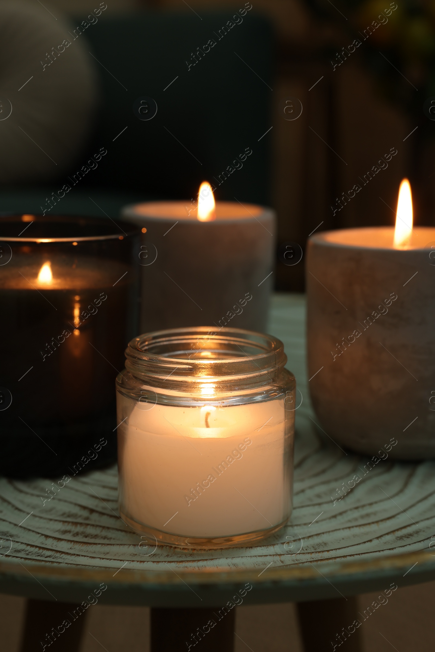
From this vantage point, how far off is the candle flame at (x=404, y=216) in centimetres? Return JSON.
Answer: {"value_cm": 46.4}
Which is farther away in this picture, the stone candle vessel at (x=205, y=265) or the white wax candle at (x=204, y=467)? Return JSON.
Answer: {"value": "stone candle vessel"}
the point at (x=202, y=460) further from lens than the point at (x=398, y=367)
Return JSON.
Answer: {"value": false}
